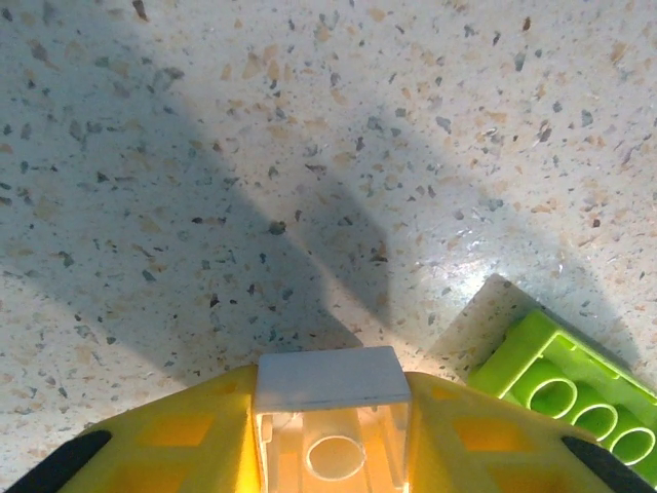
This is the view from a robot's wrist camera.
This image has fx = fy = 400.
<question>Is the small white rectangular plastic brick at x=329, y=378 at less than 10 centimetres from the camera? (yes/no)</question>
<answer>Yes.</answer>
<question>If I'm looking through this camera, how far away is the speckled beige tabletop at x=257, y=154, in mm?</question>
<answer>83 millimetres.</answer>
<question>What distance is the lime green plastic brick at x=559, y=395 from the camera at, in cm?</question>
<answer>10.1 centimetres.</answer>
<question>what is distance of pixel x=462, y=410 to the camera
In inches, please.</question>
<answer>2.8 inches.</answer>
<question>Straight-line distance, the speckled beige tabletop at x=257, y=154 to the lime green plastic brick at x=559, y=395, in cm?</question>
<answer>9.5 centimetres.</answer>
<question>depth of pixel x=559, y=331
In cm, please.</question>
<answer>9.5 centimetres.</answer>
